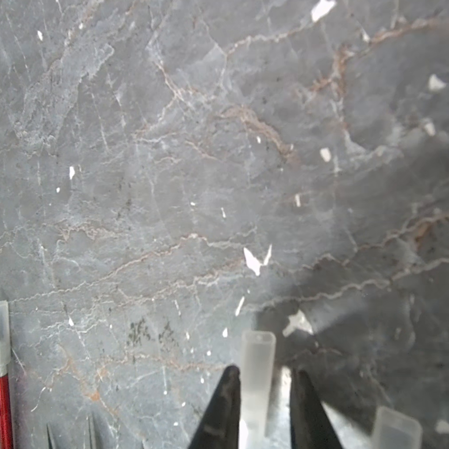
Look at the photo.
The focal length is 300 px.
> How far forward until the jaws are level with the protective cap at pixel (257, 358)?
1.1 centimeters
